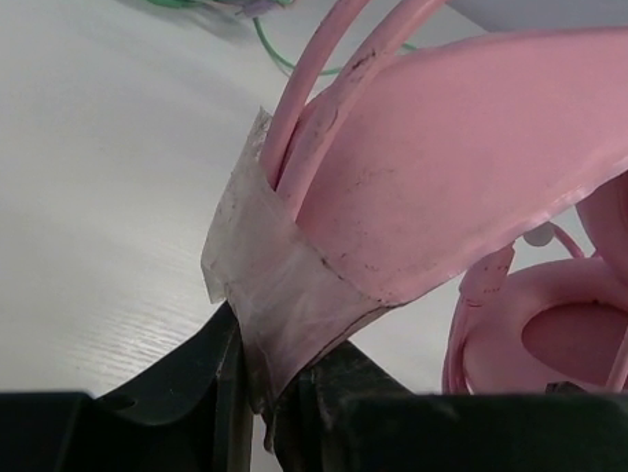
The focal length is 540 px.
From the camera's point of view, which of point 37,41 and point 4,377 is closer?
point 4,377

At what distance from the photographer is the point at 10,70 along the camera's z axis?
0.984 ft

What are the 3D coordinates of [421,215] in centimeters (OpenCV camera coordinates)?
(1.9, -0.4, 9.6)

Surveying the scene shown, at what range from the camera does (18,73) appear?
301 mm

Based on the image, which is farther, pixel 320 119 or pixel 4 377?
pixel 4 377

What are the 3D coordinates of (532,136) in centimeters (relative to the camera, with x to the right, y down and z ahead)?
(4.0, -1.8, 10.0)

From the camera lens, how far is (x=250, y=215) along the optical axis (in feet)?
0.36

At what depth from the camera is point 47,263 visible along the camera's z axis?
265 millimetres

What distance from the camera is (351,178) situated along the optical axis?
0.332ft

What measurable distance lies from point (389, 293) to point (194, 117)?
0.950 ft

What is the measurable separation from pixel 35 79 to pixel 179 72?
9.2 centimetres

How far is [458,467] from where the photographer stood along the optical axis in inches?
1.25

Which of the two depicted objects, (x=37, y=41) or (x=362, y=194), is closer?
(x=362, y=194)

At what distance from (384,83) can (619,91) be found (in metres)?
0.05

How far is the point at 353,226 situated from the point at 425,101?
0.03m

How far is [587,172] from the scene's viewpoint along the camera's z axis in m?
0.10

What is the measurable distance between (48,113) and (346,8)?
0.25 m

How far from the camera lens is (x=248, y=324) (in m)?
0.11

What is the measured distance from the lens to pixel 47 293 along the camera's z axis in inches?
10.19

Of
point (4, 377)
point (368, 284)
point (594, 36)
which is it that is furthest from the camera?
point (4, 377)

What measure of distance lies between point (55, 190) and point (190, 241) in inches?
3.03

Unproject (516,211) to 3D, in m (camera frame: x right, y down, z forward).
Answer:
(0.035, -0.004, 0.093)

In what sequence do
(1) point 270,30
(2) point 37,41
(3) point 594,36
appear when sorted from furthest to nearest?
(1) point 270,30 → (2) point 37,41 → (3) point 594,36
